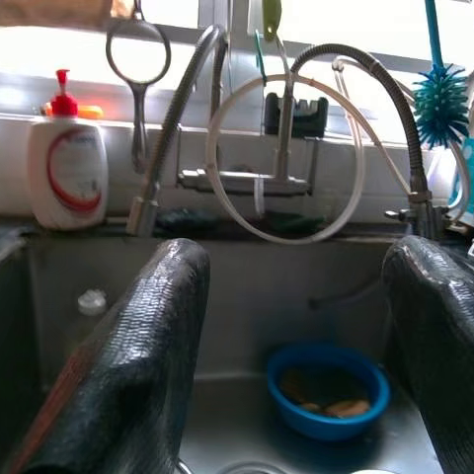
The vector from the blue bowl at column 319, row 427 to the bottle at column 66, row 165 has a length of 43.0 cm.
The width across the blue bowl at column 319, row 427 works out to 15.5 cm.
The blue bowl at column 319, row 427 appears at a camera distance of 45.8 cm.
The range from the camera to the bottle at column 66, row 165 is 46.0 cm.
